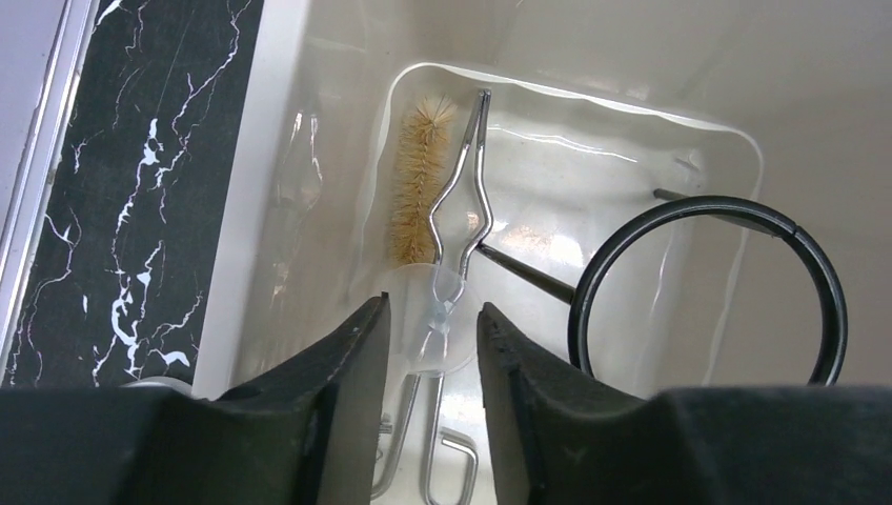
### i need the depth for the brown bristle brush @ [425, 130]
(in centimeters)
23.4

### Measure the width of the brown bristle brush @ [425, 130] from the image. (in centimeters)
2.6

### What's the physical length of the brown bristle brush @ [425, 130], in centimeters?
8.7

